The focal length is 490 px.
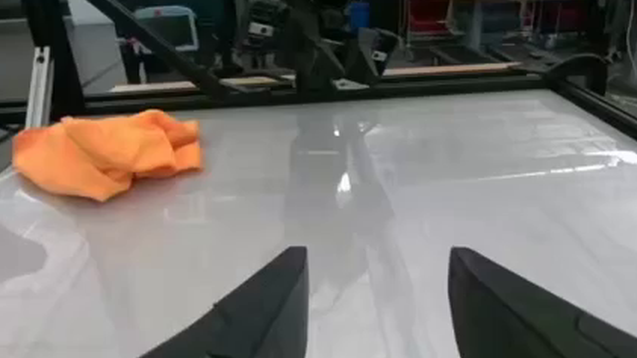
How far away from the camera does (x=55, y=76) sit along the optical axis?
70.2 cm

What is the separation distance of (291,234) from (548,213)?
221 millimetres

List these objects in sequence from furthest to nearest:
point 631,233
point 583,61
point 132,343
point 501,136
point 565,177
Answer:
point 583,61 > point 501,136 > point 565,177 > point 631,233 > point 132,343

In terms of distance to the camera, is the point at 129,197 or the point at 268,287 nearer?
the point at 268,287

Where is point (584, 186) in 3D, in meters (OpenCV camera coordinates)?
(0.253, 0.007, 0.455)

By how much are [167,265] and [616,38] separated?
392.7 centimetres

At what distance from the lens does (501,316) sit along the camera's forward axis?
7.7 cm

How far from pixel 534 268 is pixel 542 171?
0.174 metres

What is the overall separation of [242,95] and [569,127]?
0.453 m

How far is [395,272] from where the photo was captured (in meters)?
0.357

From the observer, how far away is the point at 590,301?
0.314 m

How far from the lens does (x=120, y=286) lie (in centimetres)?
36.2

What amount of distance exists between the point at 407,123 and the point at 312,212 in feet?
0.825

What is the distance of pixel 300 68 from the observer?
19.50 inches

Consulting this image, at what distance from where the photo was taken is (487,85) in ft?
2.463

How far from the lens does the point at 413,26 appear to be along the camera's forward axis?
142.40 inches

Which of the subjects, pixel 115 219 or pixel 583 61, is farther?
pixel 583 61

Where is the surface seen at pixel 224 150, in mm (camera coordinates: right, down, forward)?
(-112, -34, 594)

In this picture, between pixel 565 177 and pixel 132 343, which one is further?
pixel 565 177

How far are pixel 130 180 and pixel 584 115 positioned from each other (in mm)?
561

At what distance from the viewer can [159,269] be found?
0.379m

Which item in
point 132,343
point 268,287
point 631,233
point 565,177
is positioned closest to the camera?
point 268,287

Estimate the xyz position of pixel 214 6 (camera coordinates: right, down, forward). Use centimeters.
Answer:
(-57.2, -94.9, 271.6)
